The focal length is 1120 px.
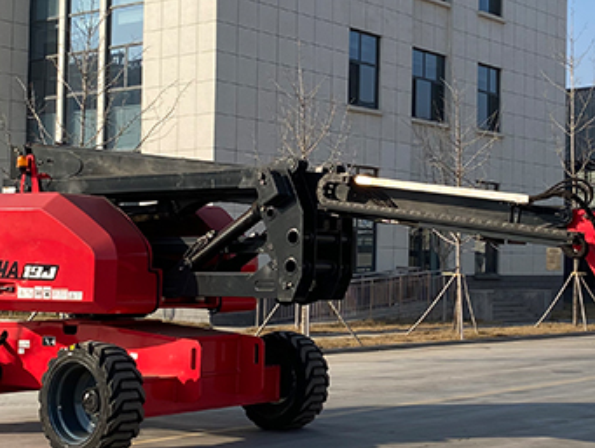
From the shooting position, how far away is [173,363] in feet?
37.2

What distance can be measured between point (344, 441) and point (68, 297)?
3.18 m

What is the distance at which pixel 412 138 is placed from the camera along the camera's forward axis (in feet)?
127

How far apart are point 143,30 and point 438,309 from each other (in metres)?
13.1

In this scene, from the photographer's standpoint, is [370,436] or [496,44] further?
[496,44]

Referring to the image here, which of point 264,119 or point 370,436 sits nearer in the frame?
point 370,436

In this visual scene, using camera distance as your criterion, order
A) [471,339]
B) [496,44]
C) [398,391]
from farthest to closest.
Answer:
[496,44], [471,339], [398,391]

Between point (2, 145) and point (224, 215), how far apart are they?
27111mm

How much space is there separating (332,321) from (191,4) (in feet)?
32.7

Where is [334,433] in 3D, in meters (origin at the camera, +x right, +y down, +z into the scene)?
(0.41, 2.31, 12.42)

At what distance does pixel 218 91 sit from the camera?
31843mm

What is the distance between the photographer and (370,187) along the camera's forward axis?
401 inches

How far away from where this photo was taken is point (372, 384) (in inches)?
701

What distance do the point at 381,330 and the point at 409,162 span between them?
8754 mm

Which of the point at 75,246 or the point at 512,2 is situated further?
the point at 512,2

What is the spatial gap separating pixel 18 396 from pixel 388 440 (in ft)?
23.6

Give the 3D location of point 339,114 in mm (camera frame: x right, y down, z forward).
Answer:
(1330, -3447, 35362)

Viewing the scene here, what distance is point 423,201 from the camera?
9738 millimetres

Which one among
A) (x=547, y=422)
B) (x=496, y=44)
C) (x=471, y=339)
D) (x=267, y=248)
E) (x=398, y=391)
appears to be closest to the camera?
(x=267, y=248)

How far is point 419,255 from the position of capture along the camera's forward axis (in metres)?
38.9

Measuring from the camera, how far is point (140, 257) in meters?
11.7

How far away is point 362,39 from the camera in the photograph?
1458 inches

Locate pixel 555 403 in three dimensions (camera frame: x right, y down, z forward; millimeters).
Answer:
(3526, 2463, 15073)
